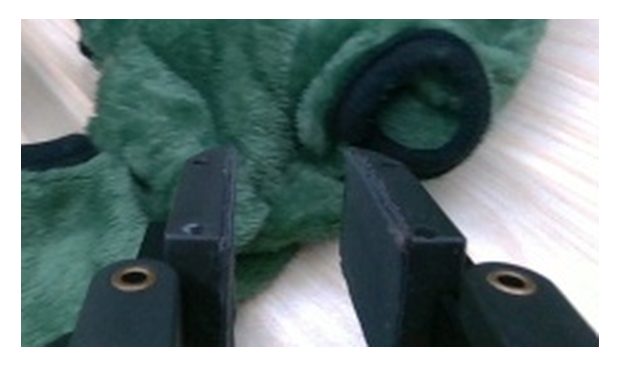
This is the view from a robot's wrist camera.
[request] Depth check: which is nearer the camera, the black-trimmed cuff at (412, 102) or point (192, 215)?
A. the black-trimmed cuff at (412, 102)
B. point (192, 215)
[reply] B. point (192, 215)
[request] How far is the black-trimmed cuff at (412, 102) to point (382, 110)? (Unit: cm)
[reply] 0.9 centimetres
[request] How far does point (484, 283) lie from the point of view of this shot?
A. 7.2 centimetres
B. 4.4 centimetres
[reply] A. 7.2 centimetres
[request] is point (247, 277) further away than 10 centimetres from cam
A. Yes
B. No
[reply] A. Yes
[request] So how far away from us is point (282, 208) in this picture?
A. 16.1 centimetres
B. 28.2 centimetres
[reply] A. 16.1 centimetres
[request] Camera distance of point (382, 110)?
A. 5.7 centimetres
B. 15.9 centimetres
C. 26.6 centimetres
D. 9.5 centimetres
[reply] B. 15.9 centimetres
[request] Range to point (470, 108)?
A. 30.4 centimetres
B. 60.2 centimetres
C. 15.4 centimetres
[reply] C. 15.4 centimetres
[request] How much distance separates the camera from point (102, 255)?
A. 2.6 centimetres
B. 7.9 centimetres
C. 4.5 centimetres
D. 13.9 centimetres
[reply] D. 13.9 centimetres
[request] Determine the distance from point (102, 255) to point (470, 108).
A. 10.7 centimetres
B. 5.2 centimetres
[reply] A. 10.7 centimetres
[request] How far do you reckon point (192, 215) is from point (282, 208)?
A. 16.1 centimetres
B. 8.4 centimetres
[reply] B. 8.4 centimetres
